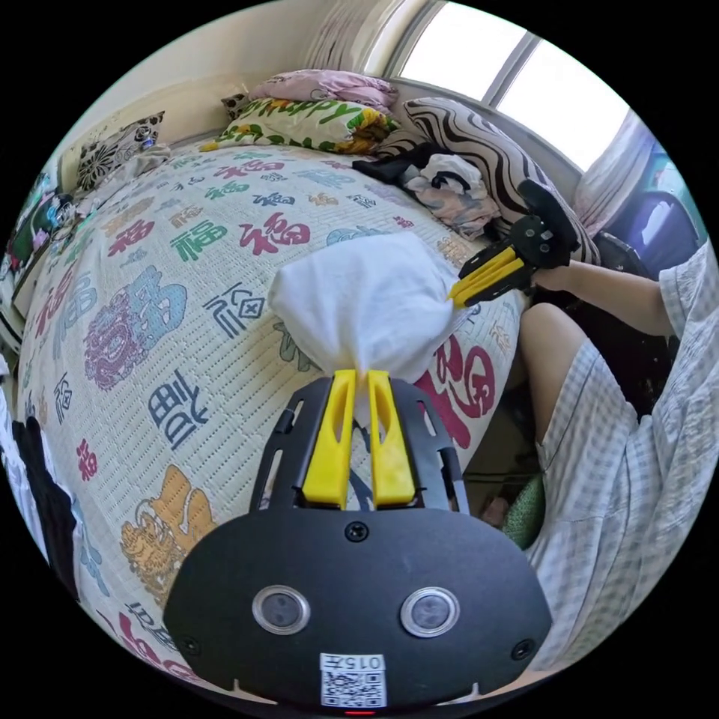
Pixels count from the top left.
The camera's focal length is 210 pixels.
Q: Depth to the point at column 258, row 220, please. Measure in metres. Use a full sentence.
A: The point at column 258, row 220 has a depth from the camera of 0.291 metres.
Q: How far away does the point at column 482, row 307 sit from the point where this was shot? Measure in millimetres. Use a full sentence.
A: From the viewpoint of this photo, the point at column 482, row 307 is 345 millimetres away.
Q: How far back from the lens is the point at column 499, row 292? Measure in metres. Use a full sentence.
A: From the lens, the point at column 499, row 292 is about 0.199 metres away.
